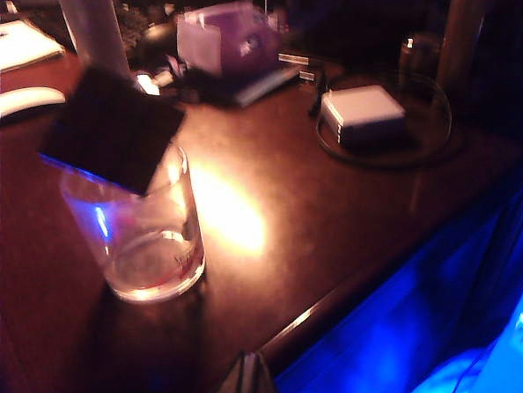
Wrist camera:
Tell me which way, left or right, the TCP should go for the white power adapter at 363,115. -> The white power adapter at 363,115 lies to the gripper's right.
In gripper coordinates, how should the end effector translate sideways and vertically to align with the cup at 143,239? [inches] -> In the gripper's frame, pointing the fingers straight at the cup at 143,239 calls for a shift of 3.3 in left and 2.8 in down.
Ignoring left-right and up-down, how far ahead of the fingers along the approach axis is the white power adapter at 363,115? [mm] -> The forward distance from the fingertips along the gripper's axis to the white power adapter at 363,115 is 372 mm.
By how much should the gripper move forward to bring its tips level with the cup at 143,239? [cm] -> The remaining forward travel before the fingers are even with the cup at 143,239 is 14.0 cm.
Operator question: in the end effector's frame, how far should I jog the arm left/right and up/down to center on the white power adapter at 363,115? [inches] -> To line the gripper up with the white power adapter at 363,115 in its own frame, it should move 3.4 in right and 2.8 in down.
